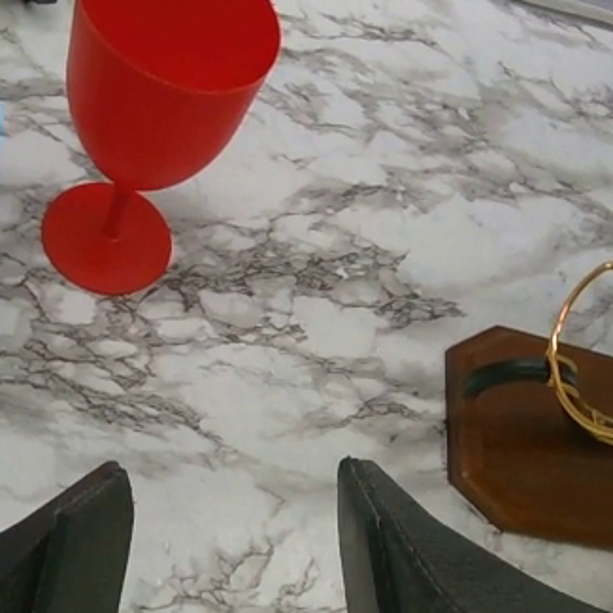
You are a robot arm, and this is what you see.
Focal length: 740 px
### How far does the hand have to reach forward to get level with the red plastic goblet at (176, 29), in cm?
That'd be 24.9 cm.

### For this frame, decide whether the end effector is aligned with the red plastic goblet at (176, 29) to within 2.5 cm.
No.

